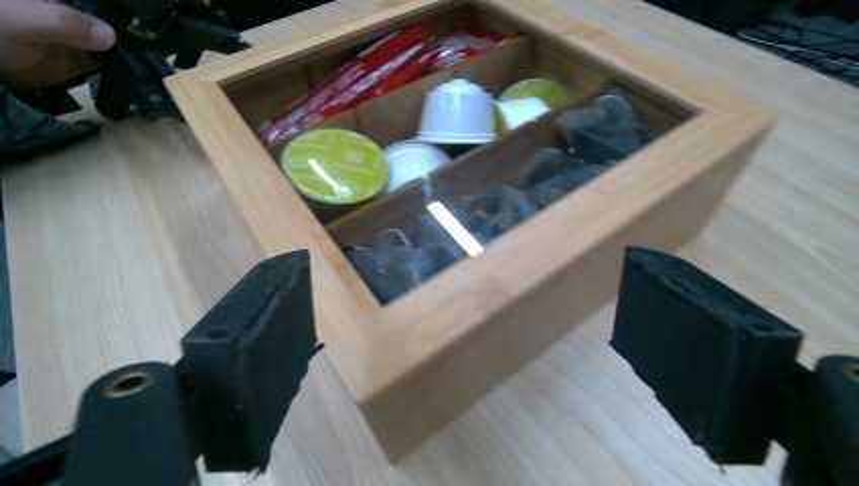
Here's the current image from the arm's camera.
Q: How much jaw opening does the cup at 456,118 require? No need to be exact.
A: 4 centimetres
